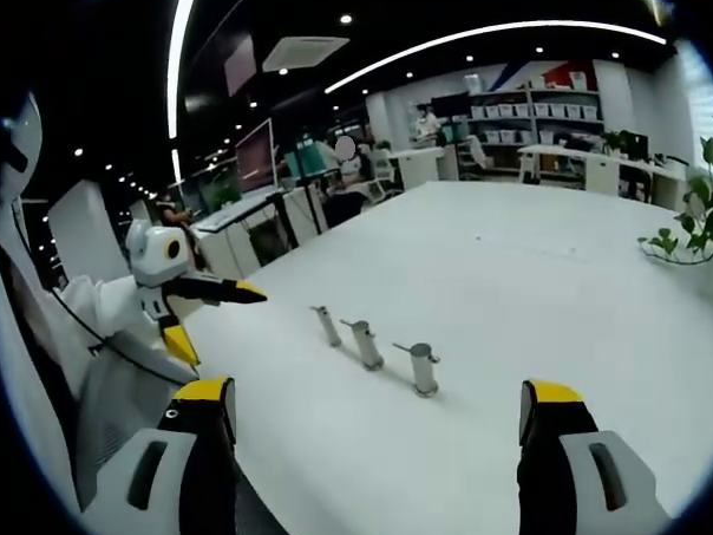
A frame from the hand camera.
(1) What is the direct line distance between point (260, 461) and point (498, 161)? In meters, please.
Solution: 5.648 m
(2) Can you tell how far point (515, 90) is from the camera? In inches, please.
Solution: 129.2 in
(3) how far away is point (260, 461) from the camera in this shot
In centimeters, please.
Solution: 19.3 cm
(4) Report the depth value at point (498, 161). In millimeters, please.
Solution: 4283 mm
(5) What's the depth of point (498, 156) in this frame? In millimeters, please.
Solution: 4228 mm
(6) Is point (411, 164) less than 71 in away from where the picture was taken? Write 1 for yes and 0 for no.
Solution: 0
